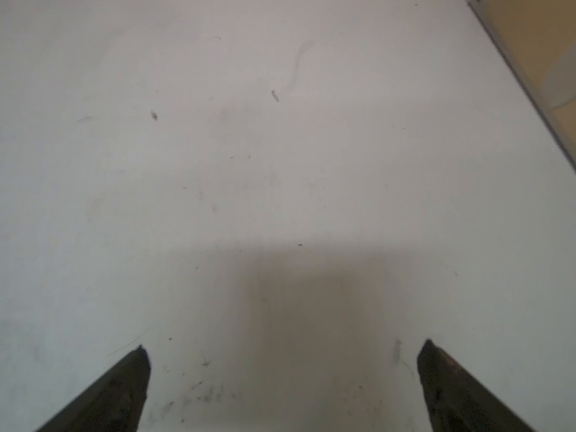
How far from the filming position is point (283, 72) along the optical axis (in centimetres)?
25.5

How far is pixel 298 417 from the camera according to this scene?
5.64 inches

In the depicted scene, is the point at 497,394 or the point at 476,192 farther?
the point at 476,192

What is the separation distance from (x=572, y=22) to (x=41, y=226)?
1.423ft

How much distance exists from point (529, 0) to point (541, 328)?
0.919ft

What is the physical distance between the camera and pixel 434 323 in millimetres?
169

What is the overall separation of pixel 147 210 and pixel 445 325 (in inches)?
7.86

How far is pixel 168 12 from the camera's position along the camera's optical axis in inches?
11.24

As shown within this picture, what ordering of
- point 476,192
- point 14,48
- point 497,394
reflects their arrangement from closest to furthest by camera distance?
point 497,394, point 476,192, point 14,48

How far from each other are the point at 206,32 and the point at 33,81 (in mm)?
158

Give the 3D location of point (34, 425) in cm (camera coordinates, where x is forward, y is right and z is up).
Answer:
(13.2, -12.4, -9.5)

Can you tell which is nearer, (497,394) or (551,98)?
(497,394)

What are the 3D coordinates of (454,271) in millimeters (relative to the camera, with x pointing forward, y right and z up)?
(184, 107, -33)

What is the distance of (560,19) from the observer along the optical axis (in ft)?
0.808

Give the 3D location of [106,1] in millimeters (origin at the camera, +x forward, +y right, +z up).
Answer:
(288, -196, 217)

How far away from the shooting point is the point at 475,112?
0.831 feet

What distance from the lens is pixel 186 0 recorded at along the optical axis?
29.7cm

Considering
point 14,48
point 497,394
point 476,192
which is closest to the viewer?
point 497,394

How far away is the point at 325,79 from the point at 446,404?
0.783ft

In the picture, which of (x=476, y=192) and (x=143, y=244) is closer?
(x=143, y=244)

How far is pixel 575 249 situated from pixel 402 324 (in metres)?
0.141

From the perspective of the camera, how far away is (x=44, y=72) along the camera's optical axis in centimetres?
23.4

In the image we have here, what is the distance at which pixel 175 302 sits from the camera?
0.161 metres
